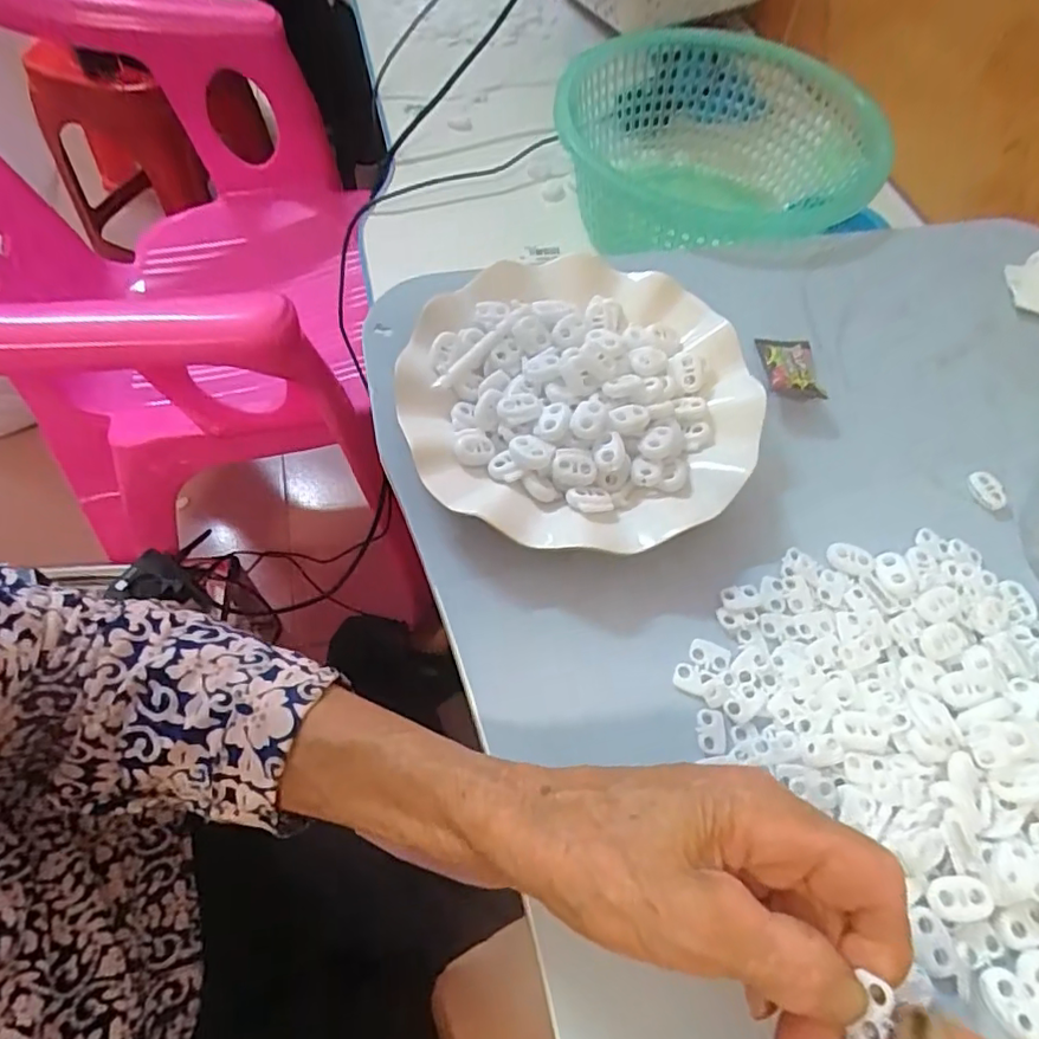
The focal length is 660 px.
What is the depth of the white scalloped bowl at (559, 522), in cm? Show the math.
Endpoints: (396, 404), (766, 404)
Actual size ~ 19.7 cm
Apparent size = 766 - 396 = 370 px
Distance from the camera = focal length * actual size / apparent size = 660 * 19.7 / 370 = 35.1 cm
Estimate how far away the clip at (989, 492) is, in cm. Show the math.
Endpoints: (976, 471), (999, 511)
Actual size ~ 2.5 cm
Apparent size = sqrt((999 - 976)**2 + (511 - 471)**2) = 46 px
Distance from the camera = focal length * actual size / apparent size = 660 * 2.5 / 46 = 35.9 cm
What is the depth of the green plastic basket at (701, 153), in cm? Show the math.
Endpoints: (565, 149), (886, 119)
Actual size ~ 24.6 cm
Apparent size = sqrt((886 - 565)**2 + (149 - 119)**2) = 322 px
Distance from the camera = focal length * actual size / apparent size = 660 * 24.6 / 322 = 50.4 cm
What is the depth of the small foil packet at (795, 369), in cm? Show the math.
Endpoints: (756, 339), (826, 398)
Actual size ~ 5.2 cm
Apparent size = sqrt((826 - 756)**2 + (398 - 339)**2) = 92 px
Distance from the camera = focal length * actual size / apparent size = 660 * 5.2 / 92 = 37.3 cm
